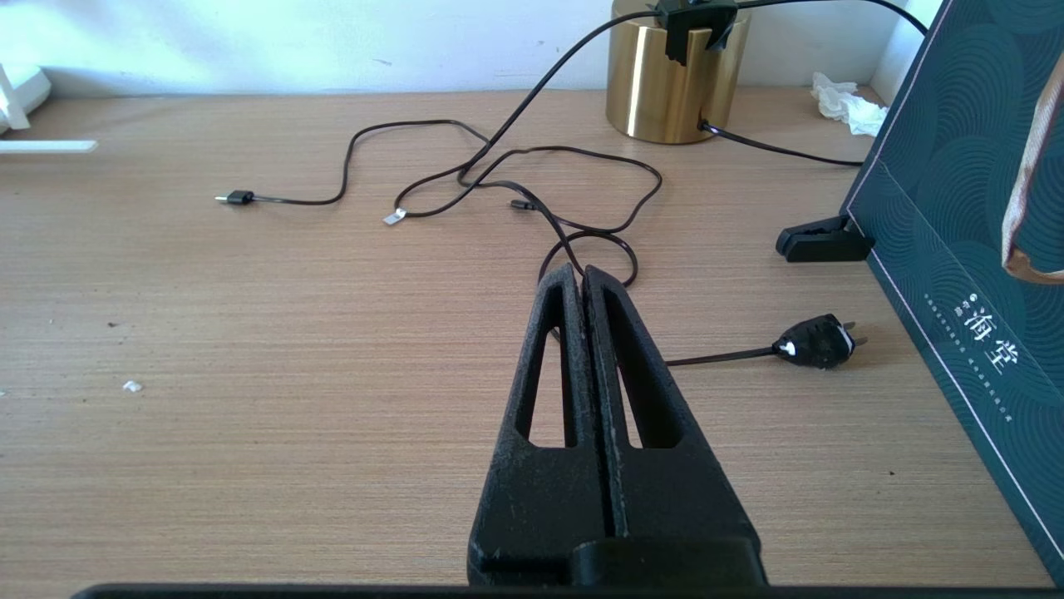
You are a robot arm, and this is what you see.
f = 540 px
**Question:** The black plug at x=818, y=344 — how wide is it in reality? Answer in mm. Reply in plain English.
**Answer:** The breadth of the black plug at x=818, y=344 is about 32 millimeters.

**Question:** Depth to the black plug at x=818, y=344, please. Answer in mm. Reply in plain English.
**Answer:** Looking through the camera, the black plug at x=818, y=344 is about 329 millimeters away.

